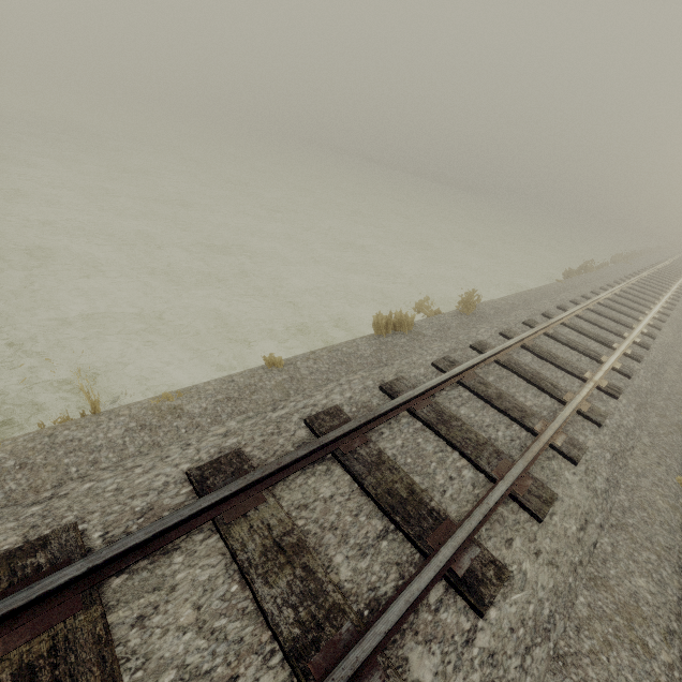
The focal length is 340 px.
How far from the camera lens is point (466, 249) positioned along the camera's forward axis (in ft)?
69.7

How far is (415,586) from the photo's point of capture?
2713 mm

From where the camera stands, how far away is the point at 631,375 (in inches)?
295

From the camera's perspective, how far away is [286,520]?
3.10 metres

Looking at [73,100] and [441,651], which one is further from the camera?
[73,100]

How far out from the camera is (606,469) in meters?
4.85

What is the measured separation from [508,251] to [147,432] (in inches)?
991

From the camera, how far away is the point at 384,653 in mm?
2458

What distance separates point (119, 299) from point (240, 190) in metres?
14.4

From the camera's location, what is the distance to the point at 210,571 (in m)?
2.69

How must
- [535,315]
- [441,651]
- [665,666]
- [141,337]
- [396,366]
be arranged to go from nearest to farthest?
[441,651] < [665,666] < [396,366] < [141,337] < [535,315]

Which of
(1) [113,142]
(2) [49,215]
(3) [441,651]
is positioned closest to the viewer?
(3) [441,651]

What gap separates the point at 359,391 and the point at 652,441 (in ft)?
17.3

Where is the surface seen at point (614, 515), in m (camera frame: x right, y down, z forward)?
(3.44, 2.18, 4.31)

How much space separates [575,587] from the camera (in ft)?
11.1

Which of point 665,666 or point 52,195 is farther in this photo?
point 52,195

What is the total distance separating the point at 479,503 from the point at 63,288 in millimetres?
9119

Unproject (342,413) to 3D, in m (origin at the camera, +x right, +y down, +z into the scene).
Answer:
(0.02, 0.93, 4.43)

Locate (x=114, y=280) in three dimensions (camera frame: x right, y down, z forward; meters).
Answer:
(-5.63, -1.51, 8.52)

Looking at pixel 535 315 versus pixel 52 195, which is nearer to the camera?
pixel 535 315

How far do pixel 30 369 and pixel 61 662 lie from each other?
5059 mm

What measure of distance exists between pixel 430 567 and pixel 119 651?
89.0 inches
